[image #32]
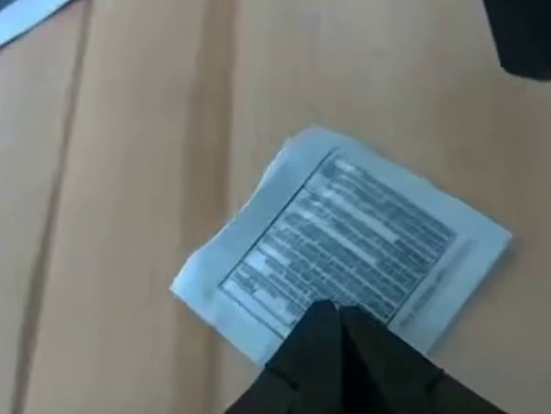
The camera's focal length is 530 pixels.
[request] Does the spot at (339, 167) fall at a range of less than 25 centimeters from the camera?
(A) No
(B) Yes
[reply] B
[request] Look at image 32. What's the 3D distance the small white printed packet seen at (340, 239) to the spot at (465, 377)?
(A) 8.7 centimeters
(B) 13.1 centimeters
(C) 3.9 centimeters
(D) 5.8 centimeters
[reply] C
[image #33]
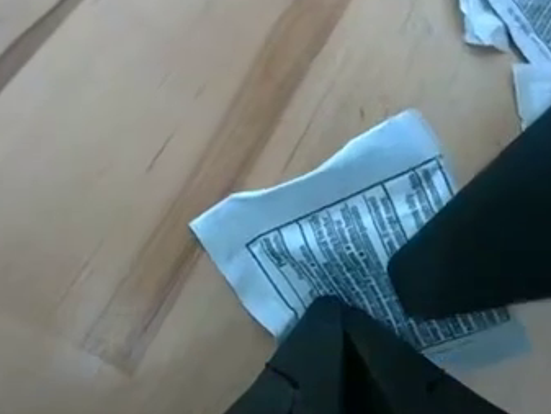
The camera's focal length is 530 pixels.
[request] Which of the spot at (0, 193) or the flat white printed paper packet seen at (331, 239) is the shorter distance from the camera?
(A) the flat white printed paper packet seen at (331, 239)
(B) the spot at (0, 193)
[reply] B
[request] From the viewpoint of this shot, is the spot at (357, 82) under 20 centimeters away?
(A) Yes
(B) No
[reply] A
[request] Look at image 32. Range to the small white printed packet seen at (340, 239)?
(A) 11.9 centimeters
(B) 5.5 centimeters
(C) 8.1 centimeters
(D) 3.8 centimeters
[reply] A
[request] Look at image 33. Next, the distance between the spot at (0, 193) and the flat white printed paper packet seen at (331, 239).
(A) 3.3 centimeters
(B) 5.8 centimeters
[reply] B
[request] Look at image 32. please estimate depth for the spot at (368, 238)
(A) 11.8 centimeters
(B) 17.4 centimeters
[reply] A
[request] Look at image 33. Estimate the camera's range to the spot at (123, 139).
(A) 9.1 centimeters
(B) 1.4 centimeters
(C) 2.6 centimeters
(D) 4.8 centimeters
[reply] A
